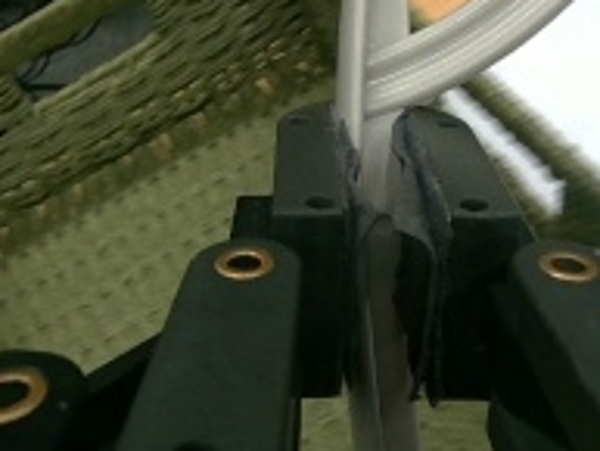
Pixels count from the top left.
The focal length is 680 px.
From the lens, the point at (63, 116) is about 37.7 cm away.
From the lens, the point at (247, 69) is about 41.0 cm away.
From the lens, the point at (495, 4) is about 9.4 cm away.
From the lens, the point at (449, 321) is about 8.4 cm away.
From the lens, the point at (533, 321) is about 7.0 cm away.
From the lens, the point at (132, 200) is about 39.6 cm away.
